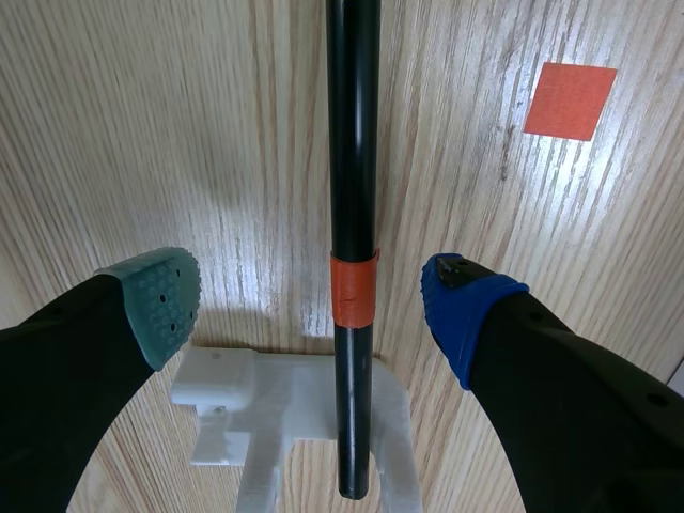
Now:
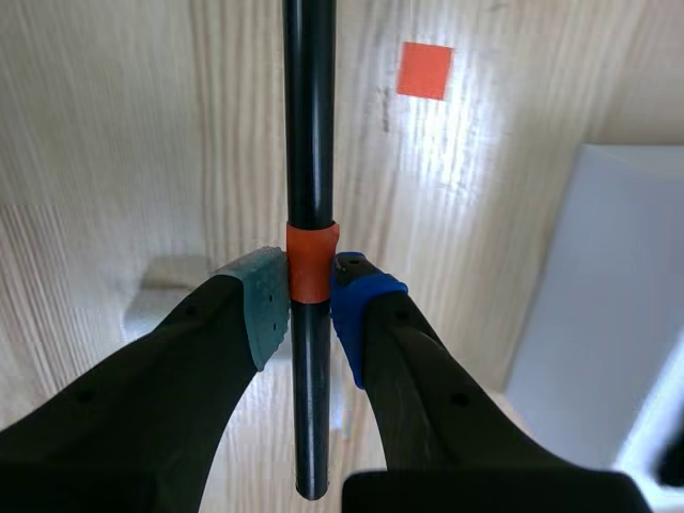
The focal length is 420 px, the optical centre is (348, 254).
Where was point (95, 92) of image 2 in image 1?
[136, 131]
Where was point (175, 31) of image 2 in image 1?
[232, 54]
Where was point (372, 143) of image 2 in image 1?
[481, 194]
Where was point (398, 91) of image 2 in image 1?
[526, 129]
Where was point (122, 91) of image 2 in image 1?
[167, 129]
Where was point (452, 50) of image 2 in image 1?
[615, 72]
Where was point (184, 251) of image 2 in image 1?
[240, 307]
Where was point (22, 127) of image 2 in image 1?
[59, 171]
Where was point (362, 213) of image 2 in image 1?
hidden
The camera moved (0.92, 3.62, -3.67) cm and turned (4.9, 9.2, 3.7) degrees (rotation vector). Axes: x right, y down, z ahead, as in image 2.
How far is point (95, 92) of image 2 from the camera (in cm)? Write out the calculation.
Same point in image 1: (136, 131)
Lens distortion: small
Corrected for the turn = (136, 131) rotated by (-4.9, -9.2, -3.7) degrees = (42, 176)
Disparity in y = 176 - 92 = 84 px
Pixels from centre = 176 - 254 = -78 px
Depth = (focal length * move down - pixels from centre * move ahead) / disparity = (420 * 3.62 - (-78) * (-3.67)) / 84 = (1520.4 - 286.26) / 84 = 1234.14 / 84 = 14.7 cm
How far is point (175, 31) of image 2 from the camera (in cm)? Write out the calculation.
Same point in image 1: (232, 54)
Lens distortion: small
Corrected for the turn = (232, 54) rotated by (-4.9, -9.2, -3.7) degrees = (149, 96)
Disparity in y = 96 - 31 = 65 px
Pixels from centre = 96 - 254 = -158 px
Depth = (focal length * move down - pixels from centre * move ahead) / disparity = (420 * 3.62 - (-158) * (-3.67)) / 65 = (1520.4 - 579.86) / 65 = 940.54 / 65 = 14.5 cm
